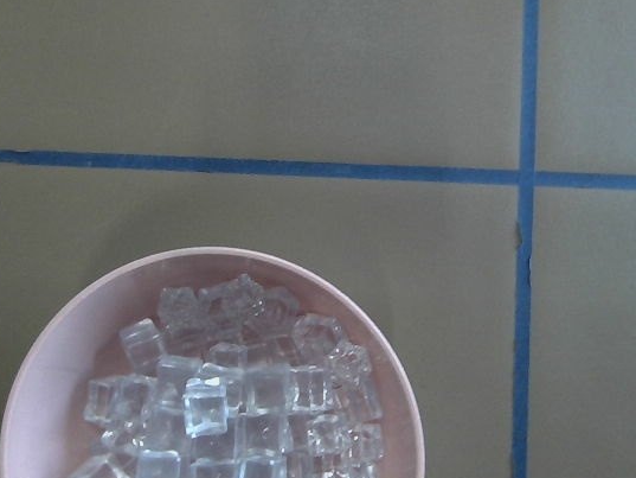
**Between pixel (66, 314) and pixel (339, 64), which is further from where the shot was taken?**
Pixel (339, 64) is more distant.

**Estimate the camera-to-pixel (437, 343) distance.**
Estimated at 35.7 centimetres.

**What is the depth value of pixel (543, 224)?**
Estimated at 36.0 centimetres.

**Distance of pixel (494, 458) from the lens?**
Roughly 35.3 centimetres.

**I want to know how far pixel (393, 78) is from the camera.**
Close to 36.6 centimetres.

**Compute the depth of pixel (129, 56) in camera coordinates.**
Close to 37.0 centimetres.

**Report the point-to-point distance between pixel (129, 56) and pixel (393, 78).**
I'd say 17.8 centimetres.

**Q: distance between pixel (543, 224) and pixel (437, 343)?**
10.5 centimetres or so.

